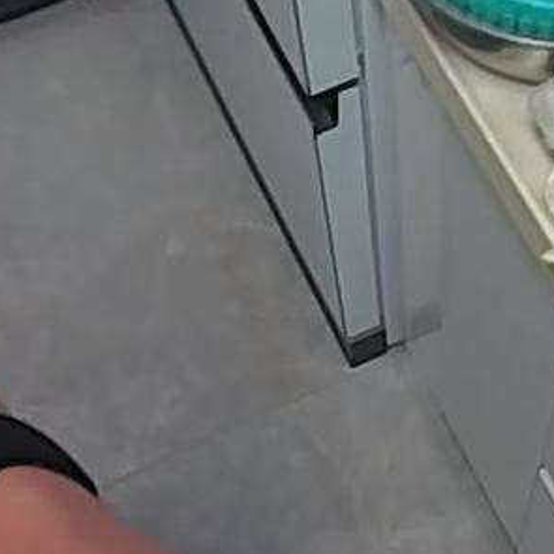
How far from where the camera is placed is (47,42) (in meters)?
1.934

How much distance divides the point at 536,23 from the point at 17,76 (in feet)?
4.504

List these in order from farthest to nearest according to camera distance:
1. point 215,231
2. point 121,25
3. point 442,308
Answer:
1. point 121,25
2. point 215,231
3. point 442,308

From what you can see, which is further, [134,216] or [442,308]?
[134,216]

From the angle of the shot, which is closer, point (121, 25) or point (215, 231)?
point (215, 231)

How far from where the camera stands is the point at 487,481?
149.0cm

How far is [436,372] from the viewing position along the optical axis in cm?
156.9

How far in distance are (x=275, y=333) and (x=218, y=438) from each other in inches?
6.67

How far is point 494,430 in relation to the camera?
150.9 centimetres

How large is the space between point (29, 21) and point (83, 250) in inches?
16.90

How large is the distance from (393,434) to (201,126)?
1.988 feet

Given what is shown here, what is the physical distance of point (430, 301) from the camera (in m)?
1.531

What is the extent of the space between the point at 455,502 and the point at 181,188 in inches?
26.00

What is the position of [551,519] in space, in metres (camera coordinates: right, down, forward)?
(0.356, 0.315, 1.426)

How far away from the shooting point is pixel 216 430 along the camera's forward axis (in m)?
1.591

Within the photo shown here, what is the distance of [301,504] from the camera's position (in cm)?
154.3

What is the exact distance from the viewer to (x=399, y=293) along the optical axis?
1543 mm

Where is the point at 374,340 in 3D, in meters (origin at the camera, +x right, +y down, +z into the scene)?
(0.136, 0.089, 1.565)

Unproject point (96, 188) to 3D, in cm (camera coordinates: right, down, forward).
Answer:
(-28.0, -13.6, 182.6)

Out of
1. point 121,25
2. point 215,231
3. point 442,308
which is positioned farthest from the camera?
point 121,25

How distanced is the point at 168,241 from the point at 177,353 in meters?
0.195

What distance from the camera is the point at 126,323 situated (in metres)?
1.706
